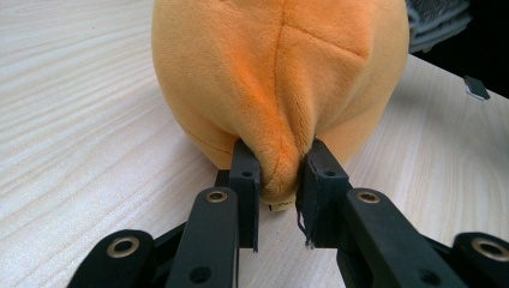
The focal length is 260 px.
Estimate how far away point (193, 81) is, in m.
0.082
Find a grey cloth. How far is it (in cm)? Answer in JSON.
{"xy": [438, 17], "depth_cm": 19.0}
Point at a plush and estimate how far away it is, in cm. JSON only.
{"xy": [280, 70], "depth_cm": 7.5}
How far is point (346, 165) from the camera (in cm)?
17.5
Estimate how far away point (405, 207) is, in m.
0.161
